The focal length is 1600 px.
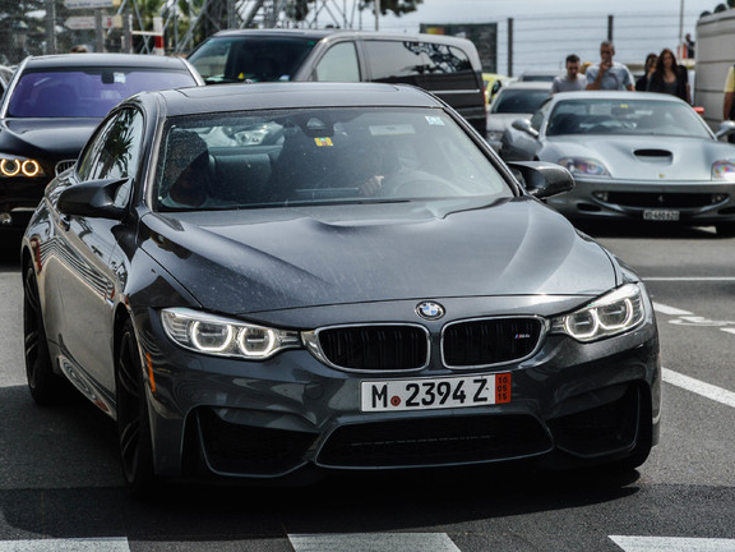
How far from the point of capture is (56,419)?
269 inches

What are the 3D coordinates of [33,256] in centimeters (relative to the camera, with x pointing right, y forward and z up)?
(-151, 723, 9)

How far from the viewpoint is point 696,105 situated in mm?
27648

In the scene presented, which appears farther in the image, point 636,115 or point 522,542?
point 636,115

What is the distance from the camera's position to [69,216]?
6753 mm

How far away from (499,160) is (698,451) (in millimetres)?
1469

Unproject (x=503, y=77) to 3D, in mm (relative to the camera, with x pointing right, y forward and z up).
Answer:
(4429, 52112, 6466)

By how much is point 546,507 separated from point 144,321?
1.42 m

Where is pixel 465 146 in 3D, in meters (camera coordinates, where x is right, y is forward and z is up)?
(0.41, 6.66, 0.54)

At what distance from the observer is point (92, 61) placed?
13795mm

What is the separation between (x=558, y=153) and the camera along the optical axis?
15.3 metres

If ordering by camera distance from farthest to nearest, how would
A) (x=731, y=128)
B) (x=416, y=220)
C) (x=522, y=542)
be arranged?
(x=731, y=128) > (x=416, y=220) > (x=522, y=542)

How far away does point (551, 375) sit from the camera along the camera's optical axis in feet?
16.2

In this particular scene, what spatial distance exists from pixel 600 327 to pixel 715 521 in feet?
2.30

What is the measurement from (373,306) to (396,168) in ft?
5.09

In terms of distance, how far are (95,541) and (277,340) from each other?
814 mm

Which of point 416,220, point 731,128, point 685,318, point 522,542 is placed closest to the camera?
point 522,542

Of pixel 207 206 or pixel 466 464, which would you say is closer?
pixel 466 464

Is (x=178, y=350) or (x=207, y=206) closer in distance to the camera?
(x=178, y=350)

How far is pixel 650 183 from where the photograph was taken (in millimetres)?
14792

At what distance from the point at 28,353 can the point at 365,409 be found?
115 inches

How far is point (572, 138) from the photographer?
15782 mm

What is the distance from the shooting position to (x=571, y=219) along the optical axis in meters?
15.7
